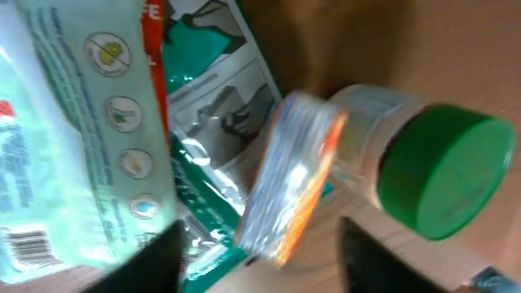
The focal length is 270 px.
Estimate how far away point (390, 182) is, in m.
0.125
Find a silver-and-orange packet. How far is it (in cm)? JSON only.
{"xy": [290, 179], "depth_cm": 11.7}
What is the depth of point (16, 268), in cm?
10.9
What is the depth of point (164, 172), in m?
0.105
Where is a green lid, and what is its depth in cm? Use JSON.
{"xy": [440, 170], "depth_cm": 11.2}
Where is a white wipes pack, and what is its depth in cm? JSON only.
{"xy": [74, 139], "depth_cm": 9.0}
